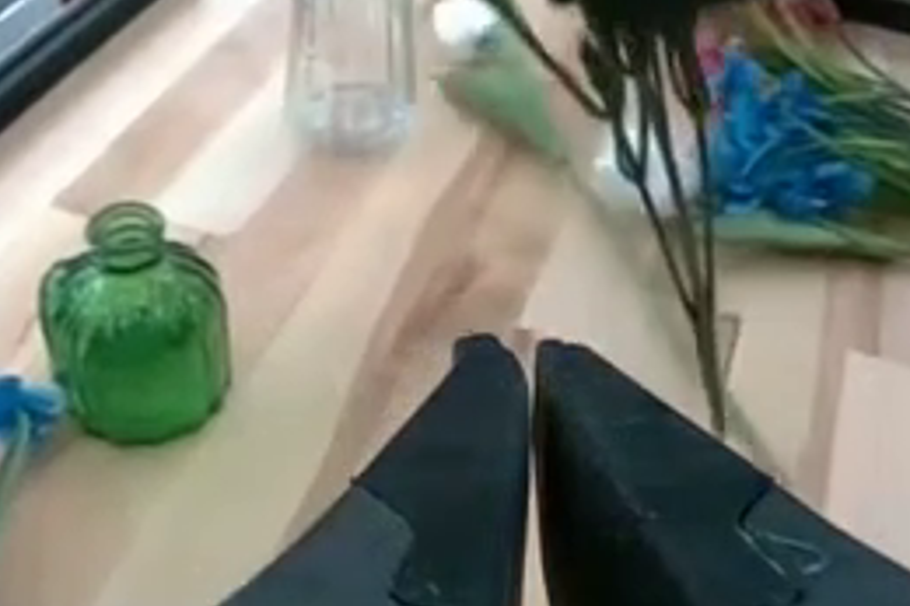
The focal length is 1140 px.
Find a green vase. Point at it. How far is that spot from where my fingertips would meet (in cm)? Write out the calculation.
Where the fingertips would meet: pixel (531, 388), depth ~ 11.0 cm
Green vase: pixel (131, 313), depth ~ 39.4 cm
Ahead = object depth - fingertip depth = 39.4 - 11.0 = 28.4 cm
Right of the fingertips ~ -11.3 cm
Down from the fingertips ~ 2.4 cm
Total distance = sqrt(ahead**2 + right**2 + down**2) = sqrt(28.4**2 + (-11.3)**2 + 2.4**2) = 30.7 cm
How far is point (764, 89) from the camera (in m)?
0.572
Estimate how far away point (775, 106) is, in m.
0.555
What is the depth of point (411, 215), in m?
0.526
